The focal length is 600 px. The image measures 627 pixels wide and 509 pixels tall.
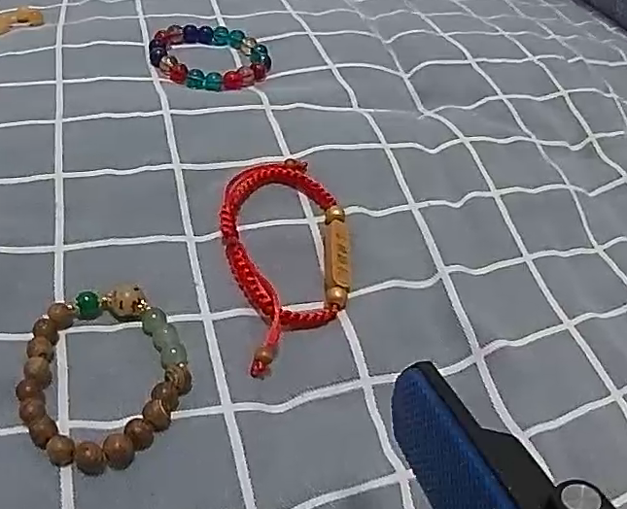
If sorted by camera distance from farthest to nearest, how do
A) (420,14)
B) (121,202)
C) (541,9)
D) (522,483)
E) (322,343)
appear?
(541,9) > (420,14) > (121,202) > (322,343) > (522,483)

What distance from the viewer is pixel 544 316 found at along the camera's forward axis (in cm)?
22.9

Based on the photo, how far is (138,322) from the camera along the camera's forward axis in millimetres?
191

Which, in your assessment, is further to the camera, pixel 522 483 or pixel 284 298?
pixel 284 298

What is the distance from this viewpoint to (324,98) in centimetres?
30.1

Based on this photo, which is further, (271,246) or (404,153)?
(404,153)

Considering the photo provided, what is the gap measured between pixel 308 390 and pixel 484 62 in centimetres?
25.5

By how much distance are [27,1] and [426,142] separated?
0.274 metres

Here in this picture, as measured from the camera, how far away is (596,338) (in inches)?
8.85

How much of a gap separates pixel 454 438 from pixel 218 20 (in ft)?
1.039

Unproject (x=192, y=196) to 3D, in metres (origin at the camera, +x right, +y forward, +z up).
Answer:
(-0.048, 0.235, 0.023)

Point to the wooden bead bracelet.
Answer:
[106,383]

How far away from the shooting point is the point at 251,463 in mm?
165

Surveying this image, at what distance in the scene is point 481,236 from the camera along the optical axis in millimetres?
253

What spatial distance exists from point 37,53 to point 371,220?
0.659 feet

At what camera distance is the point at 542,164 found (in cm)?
29.8

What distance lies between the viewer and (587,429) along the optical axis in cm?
19.2

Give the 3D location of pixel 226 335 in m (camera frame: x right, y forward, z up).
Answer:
(-0.028, 0.196, -0.027)
